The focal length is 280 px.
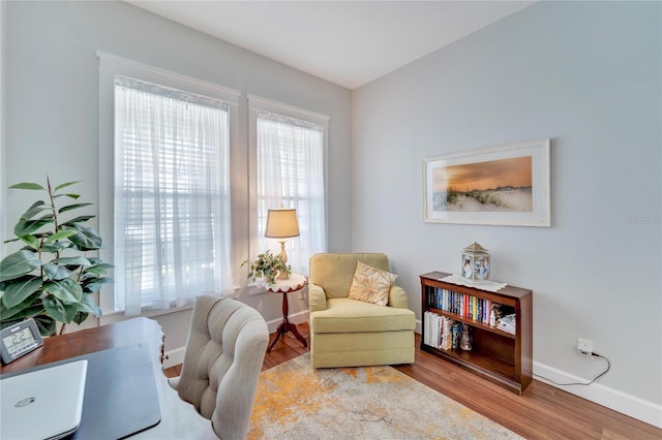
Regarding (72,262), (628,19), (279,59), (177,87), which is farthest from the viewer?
(279,59)

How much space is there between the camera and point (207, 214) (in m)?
2.50

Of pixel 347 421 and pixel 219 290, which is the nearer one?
pixel 347 421

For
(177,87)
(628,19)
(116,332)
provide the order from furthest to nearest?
(177,87)
(628,19)
(116,332)

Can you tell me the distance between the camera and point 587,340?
1.97 m

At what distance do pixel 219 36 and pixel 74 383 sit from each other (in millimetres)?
2770

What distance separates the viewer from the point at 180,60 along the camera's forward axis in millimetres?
2391

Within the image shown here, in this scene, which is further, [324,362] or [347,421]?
[324,362]

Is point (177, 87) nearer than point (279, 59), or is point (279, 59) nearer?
point (177, 87)

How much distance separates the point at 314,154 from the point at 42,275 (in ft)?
8.20

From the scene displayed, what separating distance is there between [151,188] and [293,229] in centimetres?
121

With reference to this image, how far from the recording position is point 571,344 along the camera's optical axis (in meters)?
2.04

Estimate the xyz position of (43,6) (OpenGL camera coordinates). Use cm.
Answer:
(-188, 140, -185)

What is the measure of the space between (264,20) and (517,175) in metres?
2.42

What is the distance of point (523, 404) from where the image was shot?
1900 millimetres

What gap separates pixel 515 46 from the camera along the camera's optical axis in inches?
89.4

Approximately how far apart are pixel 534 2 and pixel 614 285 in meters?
2.13

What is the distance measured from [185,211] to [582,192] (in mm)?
3017

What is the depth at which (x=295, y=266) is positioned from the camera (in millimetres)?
3115

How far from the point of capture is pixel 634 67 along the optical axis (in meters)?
1.78

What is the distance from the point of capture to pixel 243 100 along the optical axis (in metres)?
2.73

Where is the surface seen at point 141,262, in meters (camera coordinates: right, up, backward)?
(-1.46, -0.33, -2.17)

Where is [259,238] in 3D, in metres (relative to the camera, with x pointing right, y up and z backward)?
(-0.73, -0.18, -2.88)
